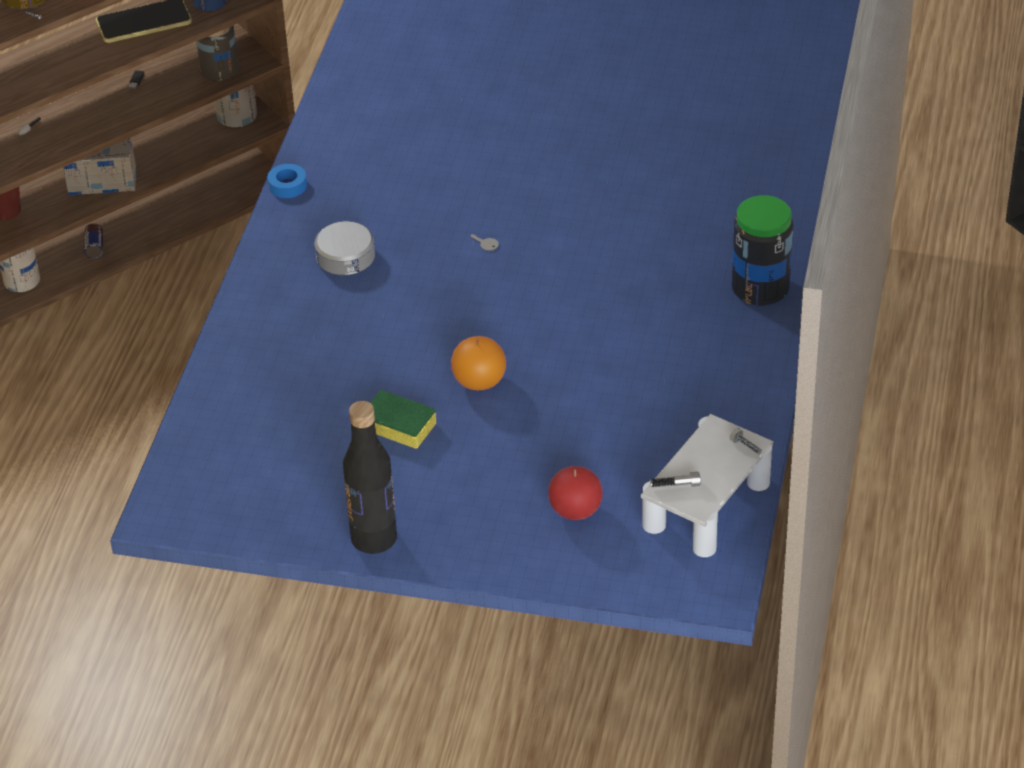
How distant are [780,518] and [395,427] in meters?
1.013

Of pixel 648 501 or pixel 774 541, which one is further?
pixel 774 541

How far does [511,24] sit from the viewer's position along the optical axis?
13.540 ft

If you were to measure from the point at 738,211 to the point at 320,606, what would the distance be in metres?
1.032

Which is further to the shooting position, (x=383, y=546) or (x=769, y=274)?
(x=769, y=274)

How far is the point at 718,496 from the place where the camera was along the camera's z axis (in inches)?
129.49

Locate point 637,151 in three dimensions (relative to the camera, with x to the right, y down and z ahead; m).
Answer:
(0.188, -0.348, 3.891)

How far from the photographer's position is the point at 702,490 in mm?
3297

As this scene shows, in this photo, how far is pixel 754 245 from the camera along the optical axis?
11.676ft

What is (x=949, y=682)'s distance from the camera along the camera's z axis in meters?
4.000

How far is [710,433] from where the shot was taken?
3.369 m

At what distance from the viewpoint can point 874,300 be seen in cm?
432.2

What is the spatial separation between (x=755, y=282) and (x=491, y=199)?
17.58 inches

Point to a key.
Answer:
[486, 243]

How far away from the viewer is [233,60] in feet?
15.195

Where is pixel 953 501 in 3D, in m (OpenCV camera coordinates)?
(0.725, 0.193, 4.270)

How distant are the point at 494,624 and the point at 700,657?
0.330 m

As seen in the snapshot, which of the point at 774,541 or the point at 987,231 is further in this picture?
the point at 987,231
